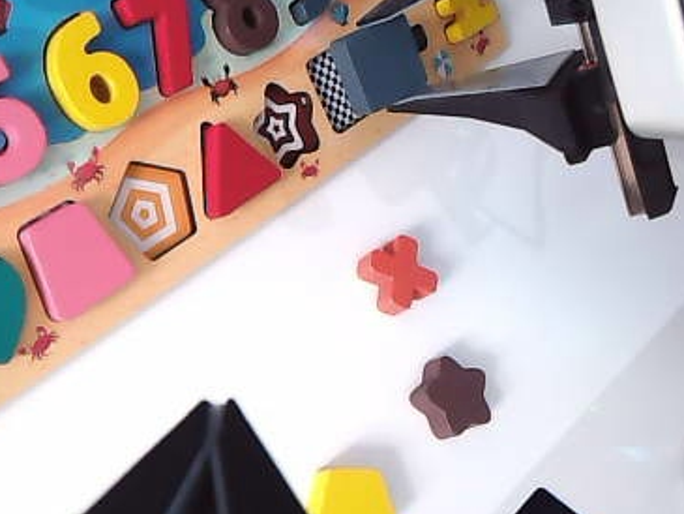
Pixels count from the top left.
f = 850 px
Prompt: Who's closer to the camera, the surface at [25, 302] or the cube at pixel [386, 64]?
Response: Of the cube at pixel [386, 64] and the surface at [25, 302], the one nearer the lens is the surface at [25, 302].

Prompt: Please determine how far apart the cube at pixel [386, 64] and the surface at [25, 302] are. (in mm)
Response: Measured point to point, the cube at pixel [386, 64] and the surface at [25, 302] are 170 mm apart.

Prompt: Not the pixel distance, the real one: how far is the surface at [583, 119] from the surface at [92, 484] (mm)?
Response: The estimated distance from the surface at [92, 484] to the surface at [583, 119] is 213 mm.

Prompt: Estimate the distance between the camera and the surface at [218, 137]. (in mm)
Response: In camera coordinates, the surface at [218, 137] has a depth of 320 mm.

